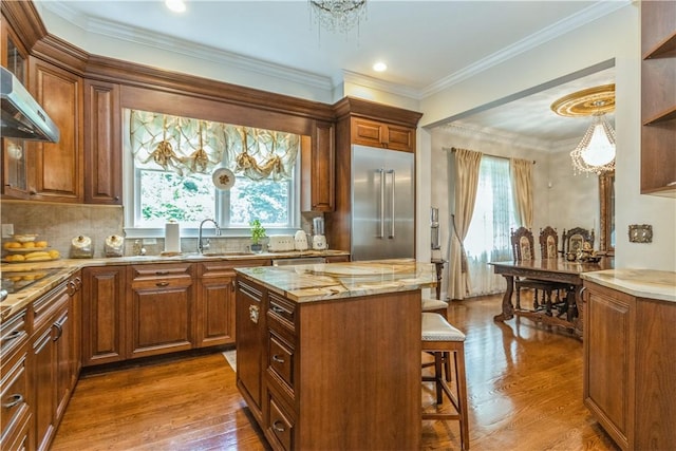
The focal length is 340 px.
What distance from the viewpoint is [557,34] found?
9.46ft

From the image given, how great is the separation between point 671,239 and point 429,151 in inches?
106

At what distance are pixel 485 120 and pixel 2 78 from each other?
18.2ft

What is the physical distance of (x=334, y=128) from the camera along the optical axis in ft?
13.8

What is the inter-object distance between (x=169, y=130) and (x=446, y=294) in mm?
4511

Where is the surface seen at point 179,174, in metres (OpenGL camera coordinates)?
(-1.66, 0.53, -3.57)

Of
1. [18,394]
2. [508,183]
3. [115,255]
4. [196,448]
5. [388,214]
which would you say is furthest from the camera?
[508,183]

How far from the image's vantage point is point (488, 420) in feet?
6.91

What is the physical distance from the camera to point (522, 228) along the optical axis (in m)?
5.00

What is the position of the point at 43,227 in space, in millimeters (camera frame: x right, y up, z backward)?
(-2528, -18, -2936)

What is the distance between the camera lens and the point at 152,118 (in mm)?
3377

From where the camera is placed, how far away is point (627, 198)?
7.78 feet

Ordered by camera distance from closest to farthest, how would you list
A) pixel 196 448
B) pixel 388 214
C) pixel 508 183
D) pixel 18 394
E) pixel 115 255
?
pixel 18 394
pixel 196 448
pixel 115 255
pixel 388 214
pixel 508 183

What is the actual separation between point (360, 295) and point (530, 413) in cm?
158

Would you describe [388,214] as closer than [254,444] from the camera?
No

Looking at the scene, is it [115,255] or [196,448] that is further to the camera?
[115,255]

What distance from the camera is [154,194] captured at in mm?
3545

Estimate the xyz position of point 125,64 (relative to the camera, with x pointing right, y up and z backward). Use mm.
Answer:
(-1872, 1412, -3004)

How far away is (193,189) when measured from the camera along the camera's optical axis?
3746 mm

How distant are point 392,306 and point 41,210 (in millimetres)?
3140

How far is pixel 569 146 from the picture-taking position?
21.5 feet

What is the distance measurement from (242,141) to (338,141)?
1.13 meters
